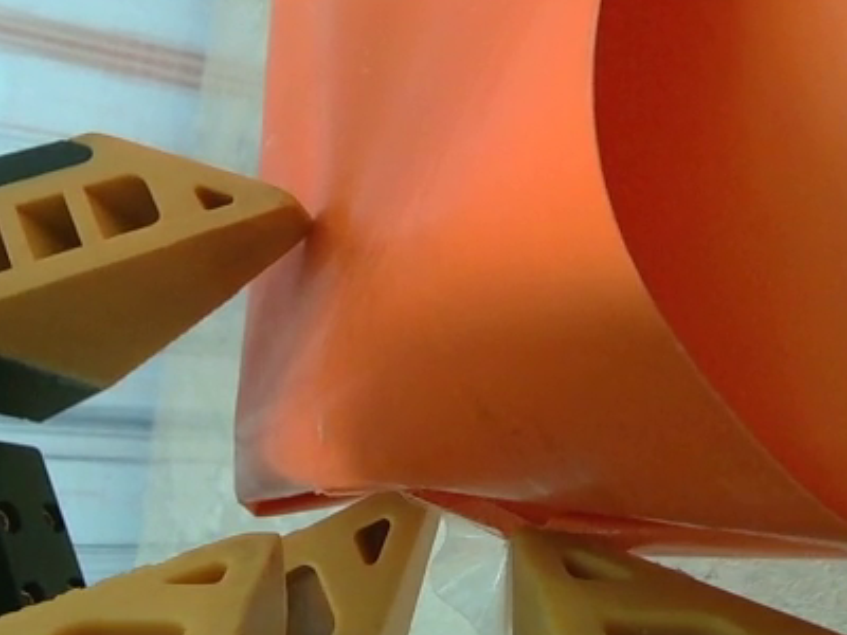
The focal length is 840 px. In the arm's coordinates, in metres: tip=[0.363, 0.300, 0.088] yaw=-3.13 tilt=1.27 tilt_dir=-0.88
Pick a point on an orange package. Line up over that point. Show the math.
Orange package: pixel (674, 115)
Where the gripper would land: (843, 573)
Error right in the picture ≈ 0.053 m, ignoring height (the point only appears left of the landing spot because of the viewpoint)
Error up in the picture ≈ 0.028 m
Picture right, in the arm's axes = (cos(yaw), sin(yaw)) = (cos(-3.13), sin(-3.13)) = (-1.000, -0.012)
Picture up, in the arm's axes = (-sin(yaw), cos(yaw)) = (0.012, -1.000)
Move = error right · picture right + error up · picture up = 0.053 · (-1.000, -0.012) + 0.028 · (0.012, -1.000) = (-0.053, -0.029) m
Target = tip + move = (0.363, 0.300) + (-0.053, -0.029) = (0.310, 0.271) m
Length of the move = √((-0.053)² + (-0.029)²) = 0.060 m
Already lined up (within 0.02 m)? 0.060 ≥ 0.02, so no
